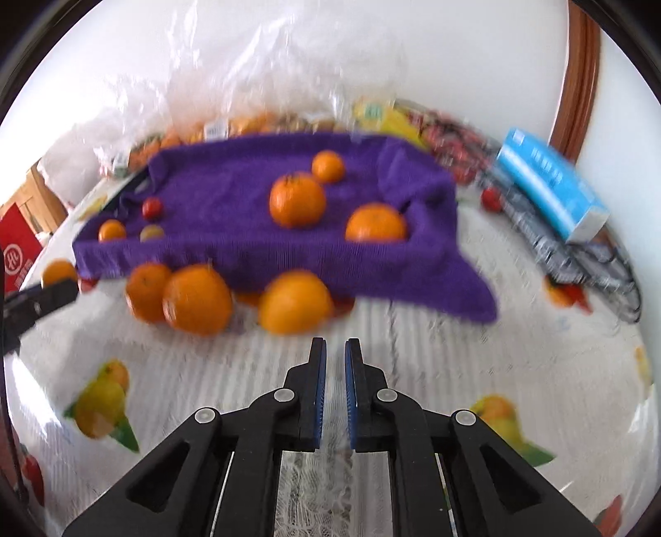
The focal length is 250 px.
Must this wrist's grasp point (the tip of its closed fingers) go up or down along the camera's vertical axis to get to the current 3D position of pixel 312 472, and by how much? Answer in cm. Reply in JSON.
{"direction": "down", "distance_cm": 5.5}

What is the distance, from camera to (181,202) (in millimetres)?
232

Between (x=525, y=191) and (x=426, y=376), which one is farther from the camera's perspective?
(x=525, y=191)

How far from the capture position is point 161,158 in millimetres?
265

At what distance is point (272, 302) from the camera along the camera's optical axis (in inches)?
5.41

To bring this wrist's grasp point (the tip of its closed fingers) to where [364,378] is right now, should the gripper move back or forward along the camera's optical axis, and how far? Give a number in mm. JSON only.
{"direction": "back", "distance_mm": 40}

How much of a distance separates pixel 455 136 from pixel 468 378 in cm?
30.2

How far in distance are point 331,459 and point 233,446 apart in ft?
0.203

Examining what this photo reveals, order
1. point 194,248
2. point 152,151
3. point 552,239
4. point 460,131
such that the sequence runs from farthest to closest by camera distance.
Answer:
point 152,151 > point 460,131 > point 552,239 > point 194,248

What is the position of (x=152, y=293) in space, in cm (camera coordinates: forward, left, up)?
(12.8, 11.3, -0.8)

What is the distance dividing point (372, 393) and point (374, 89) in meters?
0.314

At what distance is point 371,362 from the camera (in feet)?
0.444

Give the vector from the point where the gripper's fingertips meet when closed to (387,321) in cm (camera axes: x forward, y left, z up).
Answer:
(2.2, -3.1, 1.2)

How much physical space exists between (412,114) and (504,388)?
385 millimetres

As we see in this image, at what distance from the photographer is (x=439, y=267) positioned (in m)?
0.143

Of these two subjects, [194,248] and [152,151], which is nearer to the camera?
[194,248]

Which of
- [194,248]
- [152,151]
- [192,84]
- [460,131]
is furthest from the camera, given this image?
[152,151]

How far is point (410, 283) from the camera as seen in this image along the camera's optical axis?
15.0 centimetres

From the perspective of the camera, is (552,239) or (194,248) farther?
(552,239)

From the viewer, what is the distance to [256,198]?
0.228 m

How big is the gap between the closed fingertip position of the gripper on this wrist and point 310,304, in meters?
0.029

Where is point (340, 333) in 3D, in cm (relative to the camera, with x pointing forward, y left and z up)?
(14.7, -0.3, -3.1)

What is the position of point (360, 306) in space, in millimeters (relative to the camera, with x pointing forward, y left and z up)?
(159, -16, -16)

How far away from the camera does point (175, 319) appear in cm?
11.9

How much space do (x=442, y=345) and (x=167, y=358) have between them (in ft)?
0.562

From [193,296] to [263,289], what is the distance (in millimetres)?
49

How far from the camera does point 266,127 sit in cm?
31.8
